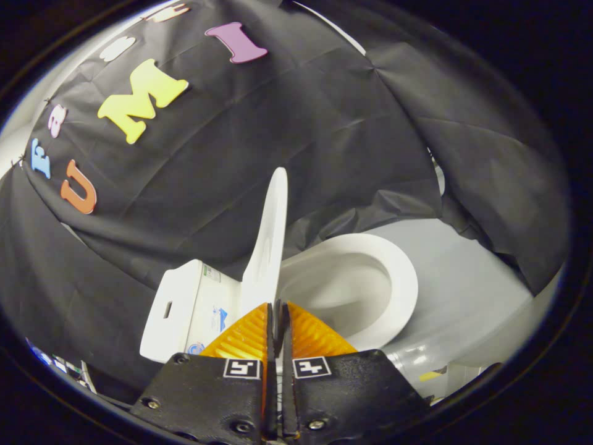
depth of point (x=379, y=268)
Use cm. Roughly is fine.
46 cm
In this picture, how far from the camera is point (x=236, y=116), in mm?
681 mm
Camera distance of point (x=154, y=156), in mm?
689 mm
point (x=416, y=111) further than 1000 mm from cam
no
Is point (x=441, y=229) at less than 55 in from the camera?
yes
